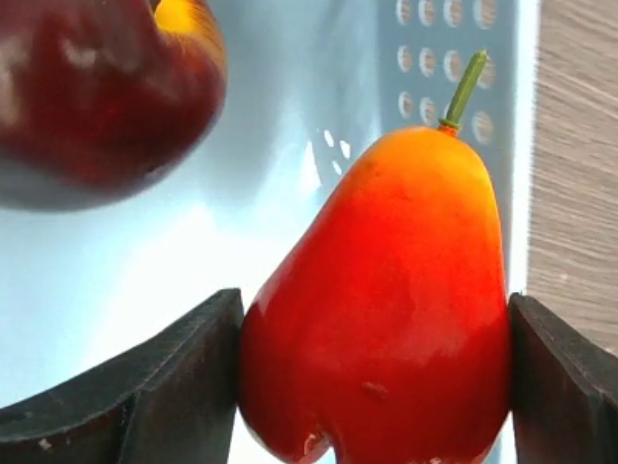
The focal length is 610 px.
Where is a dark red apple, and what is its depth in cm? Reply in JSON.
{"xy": [37, 33], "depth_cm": 11.9}
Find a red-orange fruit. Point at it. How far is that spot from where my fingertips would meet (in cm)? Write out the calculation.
Where the fingertips would meet: at (369, 305), depth ≈ 14.9 cm
Red-orange fruit: at (383, 311), depth ≈ 11.6 cm
Ahead = object depth − fingertip depth = 11.6 − 14.9 = -3.3 cm
Right of the fingertips ≈ 0.3 cm
Down from the fingertips ≈ -0.3 cm
Distance = √(ahead² + right² + down²) = √((-3.3)² + 0.3² + (-0.3)²) = 3.3 cm
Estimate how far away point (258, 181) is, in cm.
21.5
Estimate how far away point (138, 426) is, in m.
0.08
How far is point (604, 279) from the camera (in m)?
0.29
